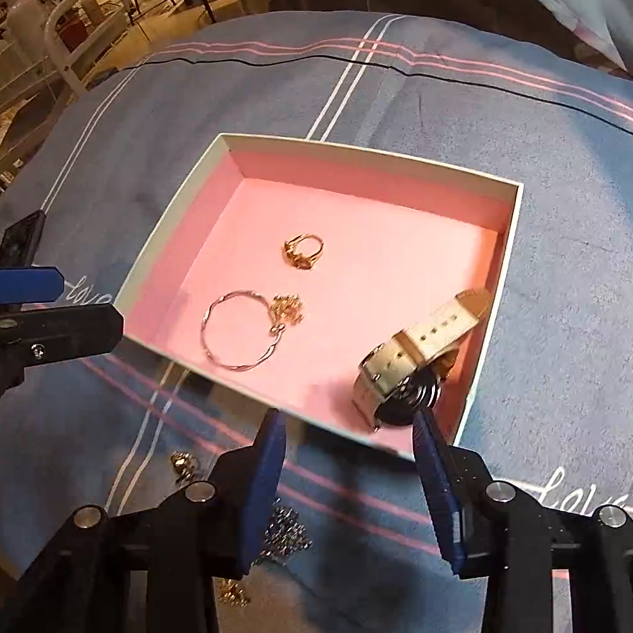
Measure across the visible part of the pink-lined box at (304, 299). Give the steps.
True size ≈ 15.8 cm
Edge pixels: (259, 401), (373, 150)
Apparent size = sqrt((373 - 259)^2 + (401 - 150)^2) = 276 px
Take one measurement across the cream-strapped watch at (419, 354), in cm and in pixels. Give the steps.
True size ≈ 7.7 cm
Edge pixels: (356, 405), (491, 298)
Apparent size = sqrt((491 - 356)^2 + (405 - 298)^2) = 172 px
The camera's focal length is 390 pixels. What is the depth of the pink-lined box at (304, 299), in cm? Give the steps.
Depth = focal length * true size / apparent size = 390 * 15.8 / 276 = 22.3 cm
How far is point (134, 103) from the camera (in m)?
0.347
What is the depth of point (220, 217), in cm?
26.8
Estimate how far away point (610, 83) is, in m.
0.254
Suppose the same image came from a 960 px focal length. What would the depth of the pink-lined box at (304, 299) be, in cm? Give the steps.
Depth = focal length * true size / apparent size = 960 * 15.8 / 276 = 55.0 cm
